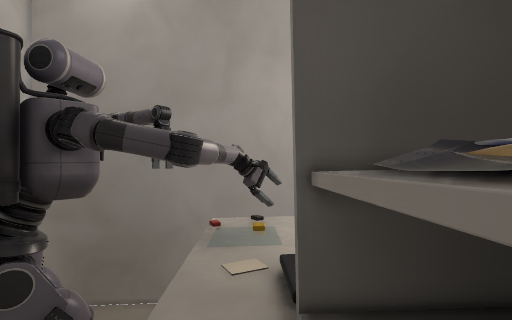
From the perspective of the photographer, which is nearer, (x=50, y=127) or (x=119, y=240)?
(x=50, y=127)

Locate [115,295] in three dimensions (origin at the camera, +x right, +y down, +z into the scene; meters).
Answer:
(-1.002, 0.966, 2.091)

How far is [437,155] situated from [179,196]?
6.650 ft

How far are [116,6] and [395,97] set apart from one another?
7.645 ft

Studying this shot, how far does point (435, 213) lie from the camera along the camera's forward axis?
0.465ft

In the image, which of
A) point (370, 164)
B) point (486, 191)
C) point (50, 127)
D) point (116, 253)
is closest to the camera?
point (486, 191)

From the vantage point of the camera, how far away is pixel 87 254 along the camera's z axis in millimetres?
2090

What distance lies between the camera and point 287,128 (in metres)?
2.149

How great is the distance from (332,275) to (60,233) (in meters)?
2.275

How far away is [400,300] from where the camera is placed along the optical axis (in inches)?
16.43

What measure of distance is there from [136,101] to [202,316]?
6.406ft

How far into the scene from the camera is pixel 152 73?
2127mm

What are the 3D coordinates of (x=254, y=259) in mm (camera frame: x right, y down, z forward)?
(-4, 244, 720)

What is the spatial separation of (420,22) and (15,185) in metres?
0.979

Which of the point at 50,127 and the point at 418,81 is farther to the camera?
the point at 50,127

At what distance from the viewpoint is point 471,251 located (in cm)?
42.2

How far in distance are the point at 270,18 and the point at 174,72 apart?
809 mm

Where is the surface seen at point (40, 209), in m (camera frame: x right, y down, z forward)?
(-0.619, 0.142, 0.842)

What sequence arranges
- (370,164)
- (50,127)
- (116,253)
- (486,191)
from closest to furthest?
(486,191) < (370,164) < (50,127) < (116,253)

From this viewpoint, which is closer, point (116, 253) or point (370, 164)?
point (370, 164)

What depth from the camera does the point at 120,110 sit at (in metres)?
2.116

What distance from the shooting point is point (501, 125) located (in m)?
0.426

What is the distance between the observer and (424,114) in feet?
1.389
